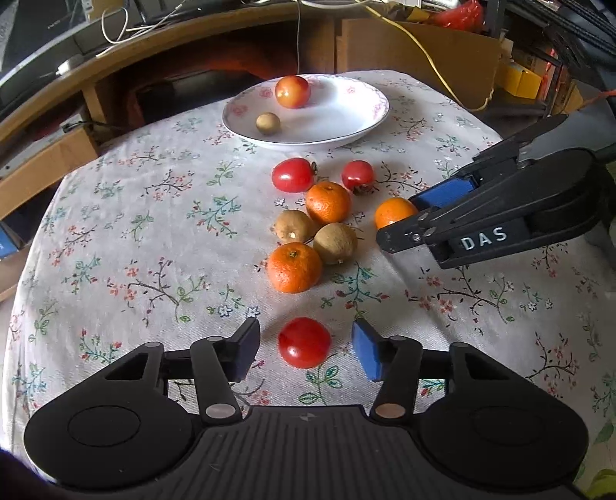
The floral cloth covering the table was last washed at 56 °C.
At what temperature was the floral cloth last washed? The floral cloth was last washed at 56 °C.
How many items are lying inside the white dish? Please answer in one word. Two
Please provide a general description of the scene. A table covered with a floral cloth holds several small round items in red, orange and brownish tones, together with a white dish containing more of them. A black robotic arm reaches in from the right with an orange item at its gripper, while the dark jaws of another gripper extend from the bottom edge. Cables, boxes and a wooden ledge are visible in the background.
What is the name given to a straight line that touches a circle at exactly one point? A tangent line
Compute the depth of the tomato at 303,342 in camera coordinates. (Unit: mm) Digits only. 139
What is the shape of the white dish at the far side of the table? The white dish is oval.
